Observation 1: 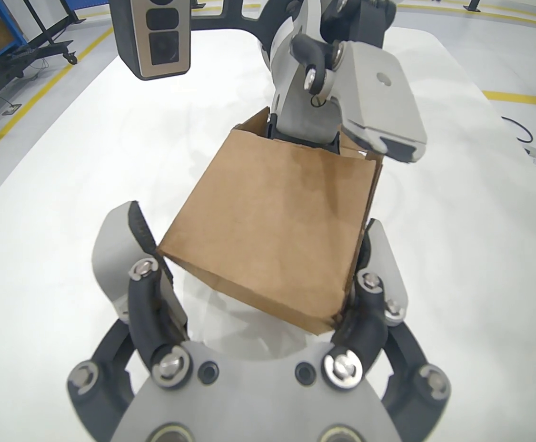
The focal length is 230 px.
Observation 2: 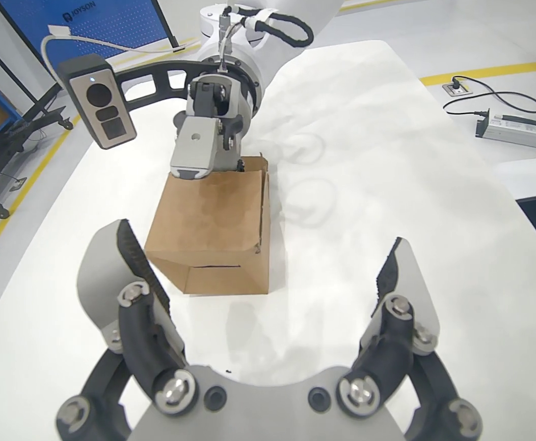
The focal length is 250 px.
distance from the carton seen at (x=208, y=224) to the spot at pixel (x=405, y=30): 2.58 m
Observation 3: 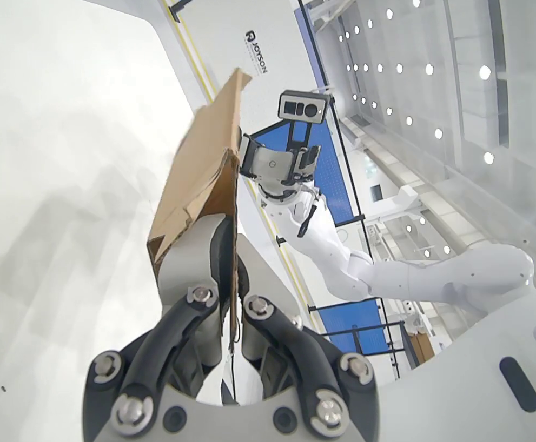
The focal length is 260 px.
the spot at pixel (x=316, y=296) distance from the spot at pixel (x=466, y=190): 3.41 m
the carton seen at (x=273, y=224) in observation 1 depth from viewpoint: 0.10 m
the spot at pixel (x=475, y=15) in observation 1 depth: 2.03 m
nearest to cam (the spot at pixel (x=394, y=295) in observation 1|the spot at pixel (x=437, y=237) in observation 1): the spot at pixel (x=394, y=295) in observation 1
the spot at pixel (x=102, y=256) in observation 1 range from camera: 0.08 m
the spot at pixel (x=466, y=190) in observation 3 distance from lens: 5.02 m
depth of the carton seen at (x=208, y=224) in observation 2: 0.17 m
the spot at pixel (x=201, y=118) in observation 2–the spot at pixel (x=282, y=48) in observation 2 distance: 0.17 m
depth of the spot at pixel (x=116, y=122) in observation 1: 0.27 m
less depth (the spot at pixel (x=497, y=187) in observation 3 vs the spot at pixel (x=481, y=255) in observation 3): the spot at pixel (x=481, y=255) in observation 3
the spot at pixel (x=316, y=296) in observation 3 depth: 4.12 m
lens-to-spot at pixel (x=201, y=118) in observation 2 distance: 0.15 m
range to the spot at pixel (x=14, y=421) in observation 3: 0.13 m
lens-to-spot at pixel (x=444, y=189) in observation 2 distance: 0.26 m
